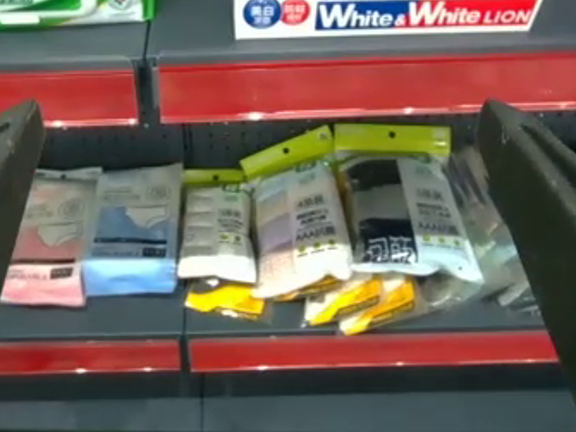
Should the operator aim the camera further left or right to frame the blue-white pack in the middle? left
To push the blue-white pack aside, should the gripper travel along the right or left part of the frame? left
